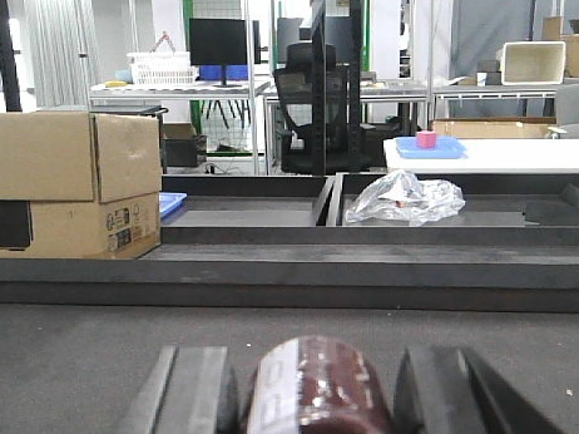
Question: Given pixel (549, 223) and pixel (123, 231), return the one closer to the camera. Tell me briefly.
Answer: Looks like pixel (123, 231).

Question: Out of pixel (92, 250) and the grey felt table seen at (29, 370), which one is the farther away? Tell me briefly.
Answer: That would be pixel (92, 250).

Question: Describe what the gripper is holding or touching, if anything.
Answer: A blurry, rounded dark red object with a pale lower part is between the gripper's fingers.

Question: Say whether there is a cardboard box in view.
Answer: Yes, there is.

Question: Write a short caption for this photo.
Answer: Gripper view of a cluttered workspace

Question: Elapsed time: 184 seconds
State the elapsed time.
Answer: The elapsed time is 184 seconds.

